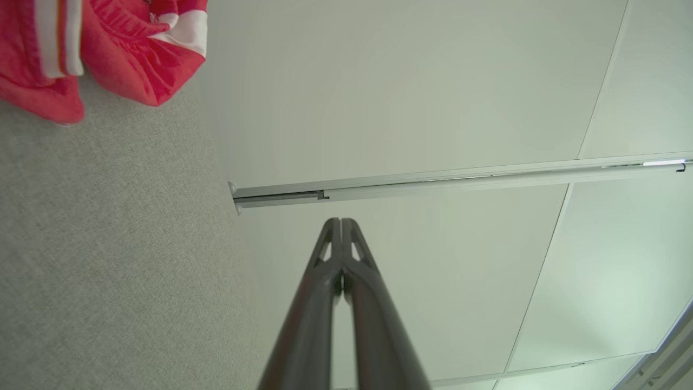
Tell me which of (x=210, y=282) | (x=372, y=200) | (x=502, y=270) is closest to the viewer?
(x=210, y=282)

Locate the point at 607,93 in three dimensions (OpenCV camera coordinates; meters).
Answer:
(0.705, -0.305, 0.699)

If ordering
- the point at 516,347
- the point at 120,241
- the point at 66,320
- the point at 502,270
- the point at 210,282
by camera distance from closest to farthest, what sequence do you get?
1. the point at 66,320
2. the point at 120,241
3. the point at 210,282
4. the point at 502,270
5. the point at 516,347

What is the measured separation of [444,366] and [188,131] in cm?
141.4

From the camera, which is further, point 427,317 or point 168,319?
point 427,317

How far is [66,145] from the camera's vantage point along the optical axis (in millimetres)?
146

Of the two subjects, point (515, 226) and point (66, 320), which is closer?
point (66, 320)

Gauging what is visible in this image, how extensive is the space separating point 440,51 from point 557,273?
3.114 ft

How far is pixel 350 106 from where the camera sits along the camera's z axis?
2.220 feet

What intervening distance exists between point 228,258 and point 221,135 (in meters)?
0.45

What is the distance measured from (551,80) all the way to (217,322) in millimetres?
899

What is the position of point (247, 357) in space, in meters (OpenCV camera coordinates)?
(-0.149, 0.221, 0.377)

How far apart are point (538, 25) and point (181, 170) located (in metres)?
0.81

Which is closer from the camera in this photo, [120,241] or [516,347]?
[120,241]

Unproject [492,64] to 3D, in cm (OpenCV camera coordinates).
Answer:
(35.4, -34.9, 65.0)

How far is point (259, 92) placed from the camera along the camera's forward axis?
0.65 metres

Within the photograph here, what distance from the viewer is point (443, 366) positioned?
48.50 inches

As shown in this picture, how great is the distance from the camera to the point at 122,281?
0.18 m

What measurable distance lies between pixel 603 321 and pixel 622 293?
17.9 centimetres

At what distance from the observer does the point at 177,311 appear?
9.09 inches

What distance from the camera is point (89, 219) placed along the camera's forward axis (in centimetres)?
15.7

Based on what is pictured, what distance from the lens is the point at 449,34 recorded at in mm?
613

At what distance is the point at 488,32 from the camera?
616mm
